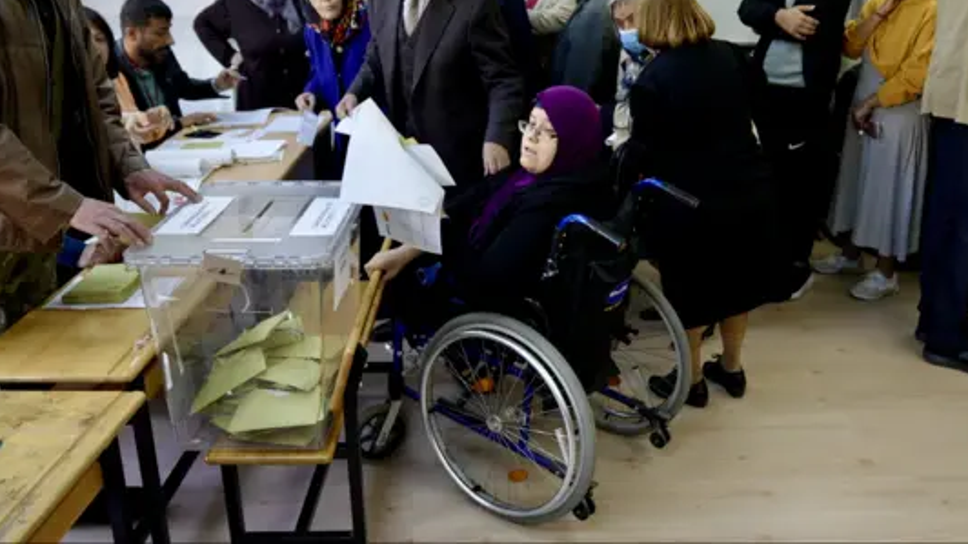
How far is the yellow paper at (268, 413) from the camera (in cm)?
165.0
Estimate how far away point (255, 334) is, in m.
1.716
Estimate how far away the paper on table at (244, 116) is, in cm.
334.6
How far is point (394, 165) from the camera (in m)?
1.851
